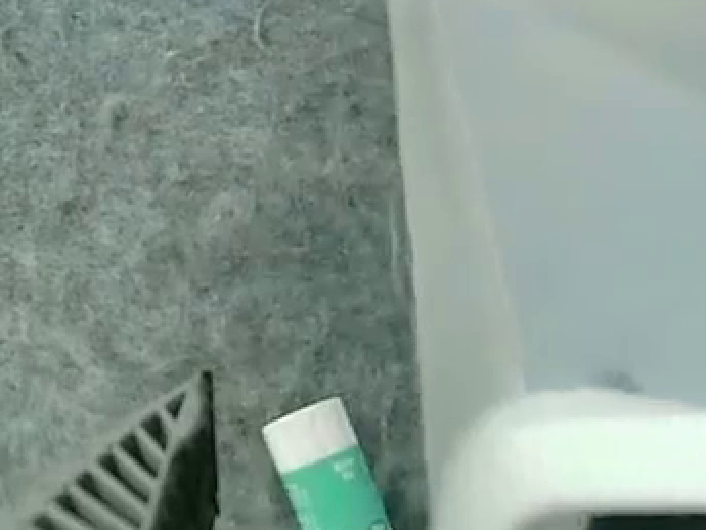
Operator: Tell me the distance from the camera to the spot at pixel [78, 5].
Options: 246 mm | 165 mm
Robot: 246 mm
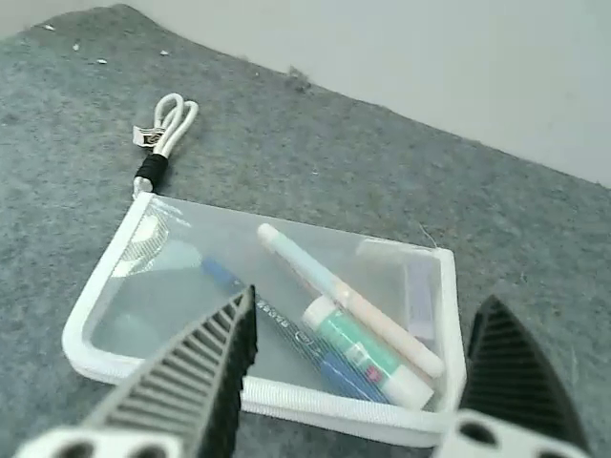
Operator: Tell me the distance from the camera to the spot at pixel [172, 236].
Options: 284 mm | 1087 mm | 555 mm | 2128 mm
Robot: 284 mm
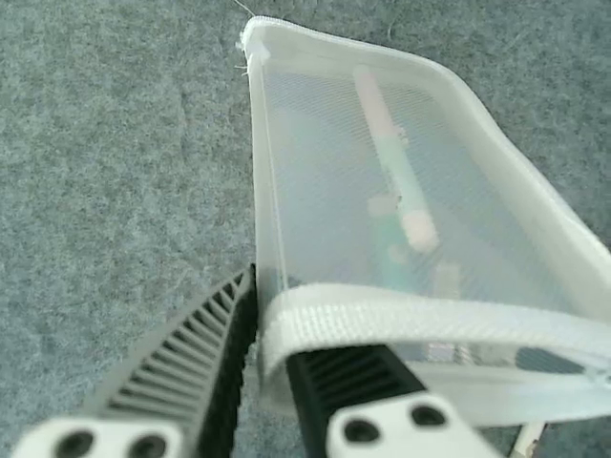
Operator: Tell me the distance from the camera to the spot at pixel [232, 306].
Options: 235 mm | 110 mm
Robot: 110 mm
